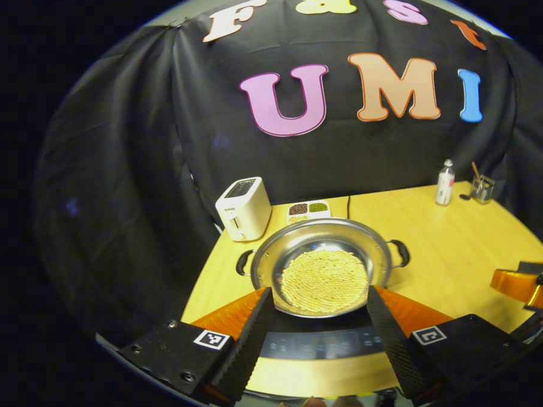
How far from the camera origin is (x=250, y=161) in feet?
2.465

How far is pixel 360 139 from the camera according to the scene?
60.5 centimetres

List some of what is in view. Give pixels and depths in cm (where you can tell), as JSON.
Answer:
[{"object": "flat black induction cooktop", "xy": [322, 343]}, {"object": "white toaster", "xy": [243, 208], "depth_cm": 58.7}, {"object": "round stainless-steel pot", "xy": [321, 267]}]

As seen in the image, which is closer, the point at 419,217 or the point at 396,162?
the point at 419,217

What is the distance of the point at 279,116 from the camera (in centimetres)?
63.0

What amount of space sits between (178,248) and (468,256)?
102.5cm

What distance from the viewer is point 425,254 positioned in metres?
0.373

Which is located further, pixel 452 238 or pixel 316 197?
pixel 316 197

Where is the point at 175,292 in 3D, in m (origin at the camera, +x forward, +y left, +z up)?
(0.659, 0.429, -0.408)

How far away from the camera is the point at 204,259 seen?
86.3 cm

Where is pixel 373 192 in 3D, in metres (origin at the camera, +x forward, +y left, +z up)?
(0.703, -0.413, 0.054)

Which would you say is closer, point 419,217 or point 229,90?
point 419,217

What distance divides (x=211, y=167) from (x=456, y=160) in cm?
106.7

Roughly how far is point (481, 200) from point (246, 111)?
3.359 ft

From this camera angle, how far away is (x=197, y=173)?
0.834 metres

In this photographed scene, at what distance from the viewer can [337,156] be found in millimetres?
663

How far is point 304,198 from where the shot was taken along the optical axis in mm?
791

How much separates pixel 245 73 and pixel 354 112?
439 mm
